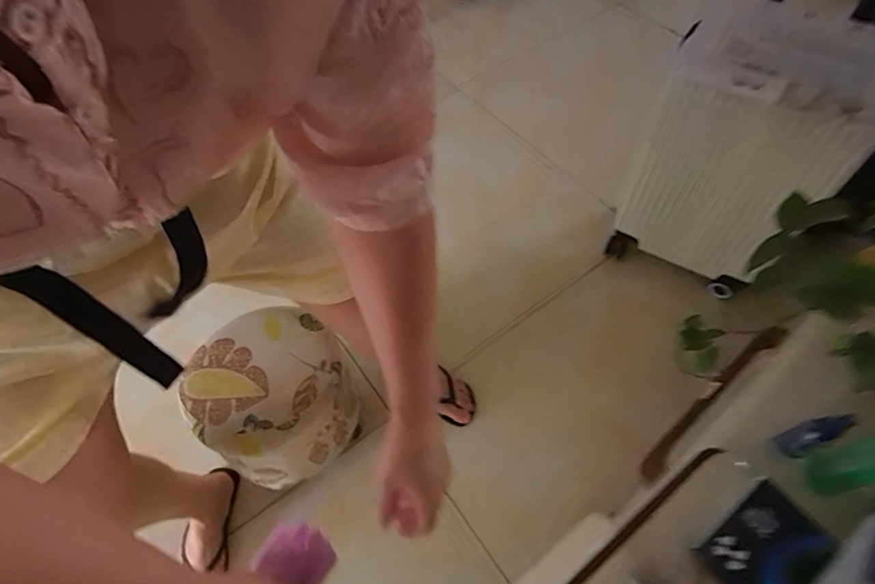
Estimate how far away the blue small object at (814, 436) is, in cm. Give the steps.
Endpoints: (777, 452), (853, 415)
True span ≈ 9.1 cm
Span in the image = √((853 − 777)² + (452 − 415)²) = 85 px
Focal length ≈ 470 px
Distance = focal length × true span ÷ span in the image = 470 × 9.1 ÷ 85 = 50.3 cm
